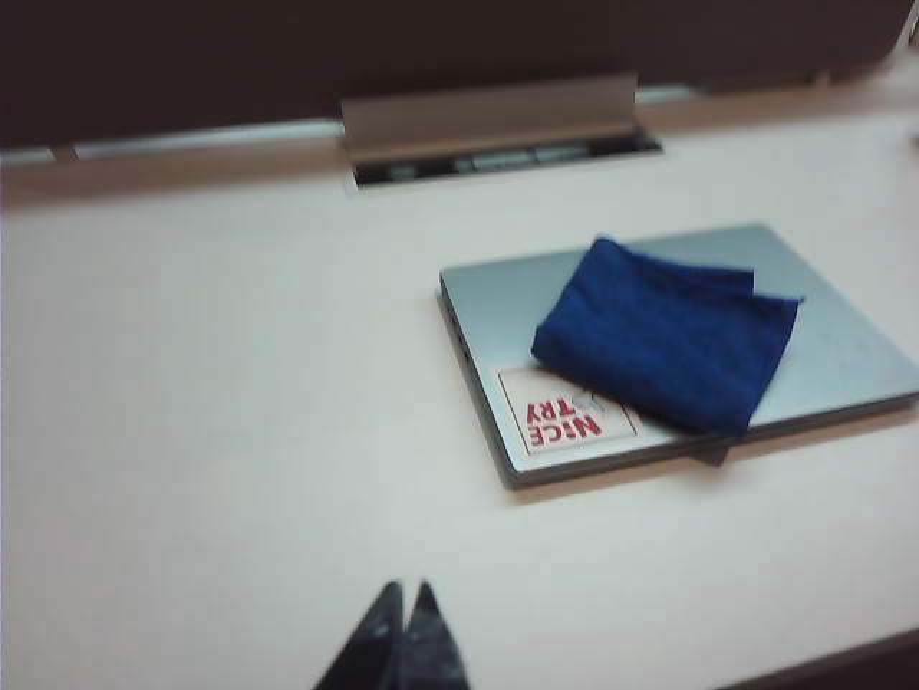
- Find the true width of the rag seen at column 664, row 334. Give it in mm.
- 162mm.
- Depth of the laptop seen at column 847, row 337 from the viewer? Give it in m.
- 0.512m.
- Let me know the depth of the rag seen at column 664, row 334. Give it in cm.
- 48.7cm.
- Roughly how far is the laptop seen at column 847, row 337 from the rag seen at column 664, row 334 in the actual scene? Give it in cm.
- 15.2cm.
